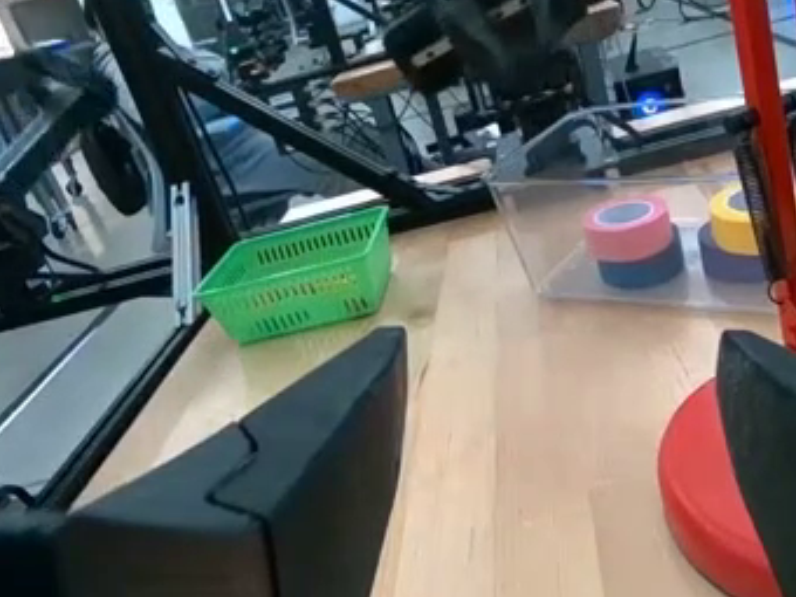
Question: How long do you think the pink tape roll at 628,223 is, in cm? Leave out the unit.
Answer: 5.8

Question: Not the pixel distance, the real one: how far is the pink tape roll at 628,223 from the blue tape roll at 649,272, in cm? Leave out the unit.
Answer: 4.0

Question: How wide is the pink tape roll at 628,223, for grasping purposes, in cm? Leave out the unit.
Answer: 4.1

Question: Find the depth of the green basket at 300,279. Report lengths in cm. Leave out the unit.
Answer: 59.7

